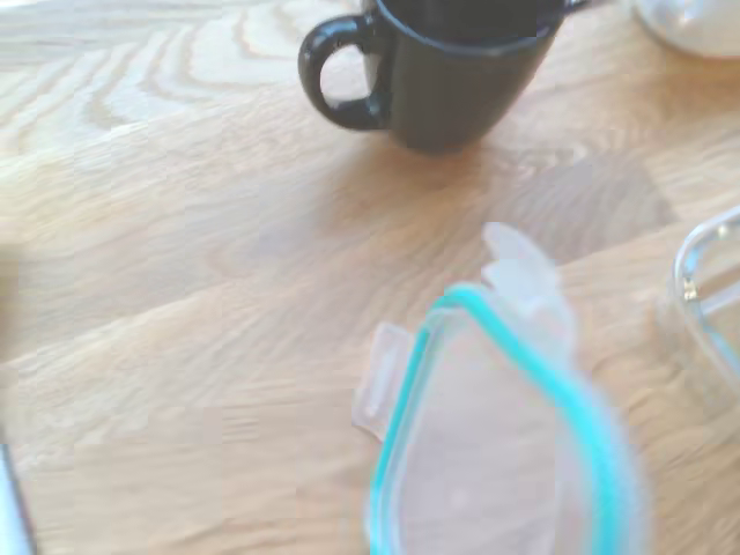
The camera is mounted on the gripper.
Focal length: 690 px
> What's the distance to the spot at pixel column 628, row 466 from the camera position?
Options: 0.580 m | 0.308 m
0.308 m
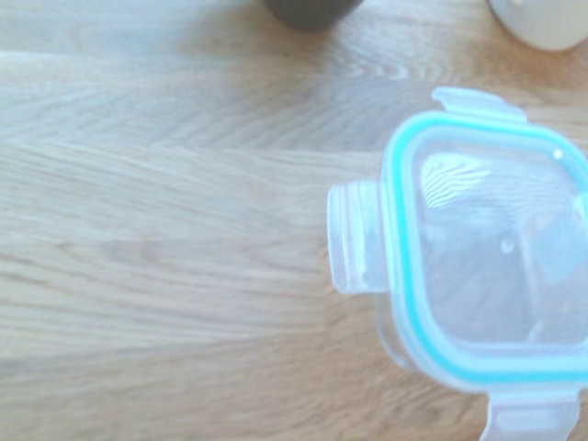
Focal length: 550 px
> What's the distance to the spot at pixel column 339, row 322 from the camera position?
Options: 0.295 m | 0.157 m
0.295 m
